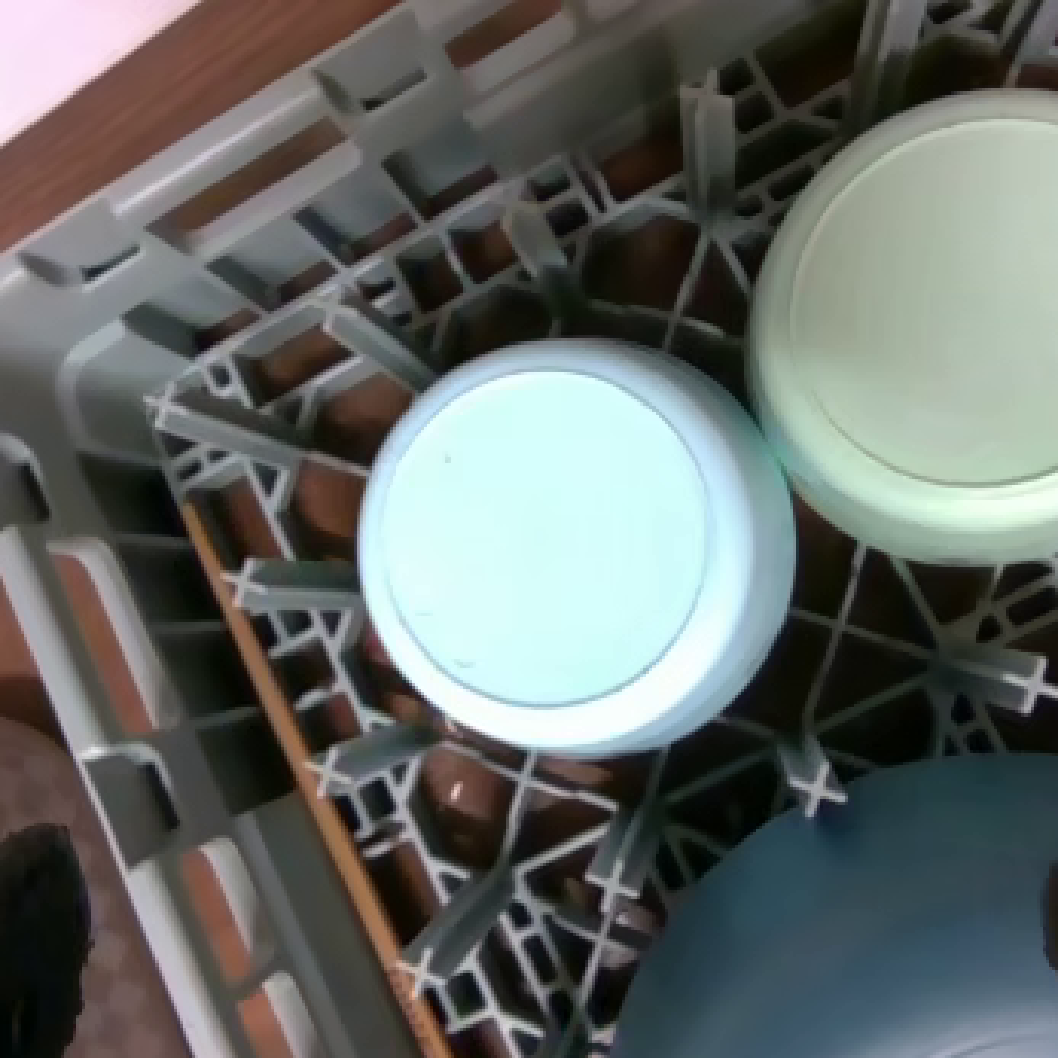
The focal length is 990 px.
Is the pale blue bowl at (568, 550)'s width under 2.8in?
no
distance camera the mint bowl at (989, 306)
[inches]
8.5
